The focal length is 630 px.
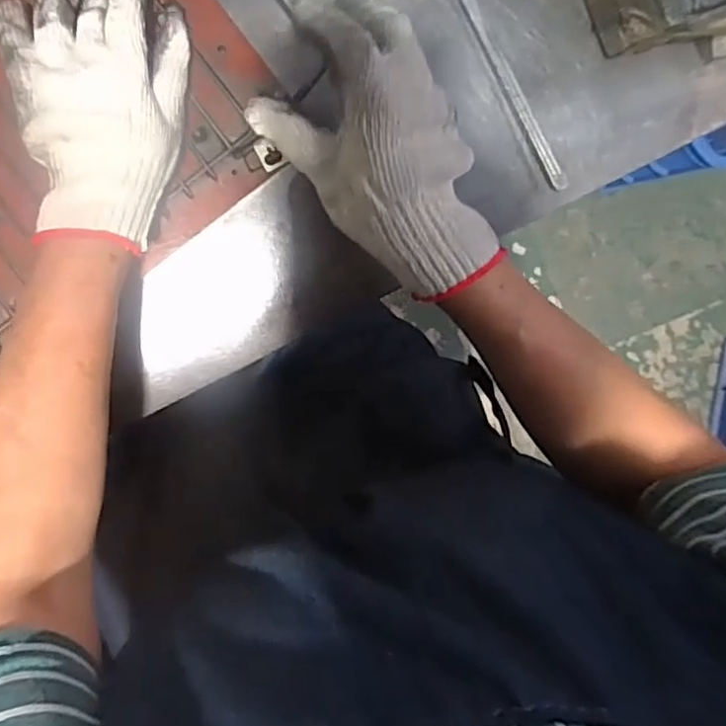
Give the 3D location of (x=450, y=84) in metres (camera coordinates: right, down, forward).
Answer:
(0.058, -0.190, 0.419)

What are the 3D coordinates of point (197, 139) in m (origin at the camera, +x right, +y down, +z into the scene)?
(-0.108, -0.146, 0.382)

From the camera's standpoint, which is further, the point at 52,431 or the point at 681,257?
the point at 681,257

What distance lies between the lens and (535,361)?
36.5cm

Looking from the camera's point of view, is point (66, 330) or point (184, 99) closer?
point (66, 330)

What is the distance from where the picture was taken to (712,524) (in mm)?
329

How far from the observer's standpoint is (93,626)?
30.5 centimetres

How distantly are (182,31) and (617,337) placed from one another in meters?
1.05

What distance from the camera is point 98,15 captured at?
327mm

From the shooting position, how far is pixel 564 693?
0.790 ft

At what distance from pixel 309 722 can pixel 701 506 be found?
21.4 centimetres

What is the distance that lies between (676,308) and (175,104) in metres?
1.10

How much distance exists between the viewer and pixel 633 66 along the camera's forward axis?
440mm

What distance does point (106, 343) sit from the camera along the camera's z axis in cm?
32.6

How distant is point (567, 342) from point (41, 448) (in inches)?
10.95

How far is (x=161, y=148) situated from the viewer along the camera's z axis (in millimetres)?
344

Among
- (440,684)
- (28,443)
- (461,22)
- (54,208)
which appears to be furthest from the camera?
(461,22)

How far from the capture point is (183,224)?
1.290ft

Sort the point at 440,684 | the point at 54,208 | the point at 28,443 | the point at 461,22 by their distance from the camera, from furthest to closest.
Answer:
1. the point at 461,22
2. the point at 54,208
3. the point at 28,443
4. the point at 440,684

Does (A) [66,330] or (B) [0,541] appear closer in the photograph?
(B) [0,541]

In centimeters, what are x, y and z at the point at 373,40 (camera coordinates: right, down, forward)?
(0.5, -16.9, 31.5)

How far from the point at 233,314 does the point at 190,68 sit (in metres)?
0.17

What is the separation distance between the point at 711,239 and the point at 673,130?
0.86 m
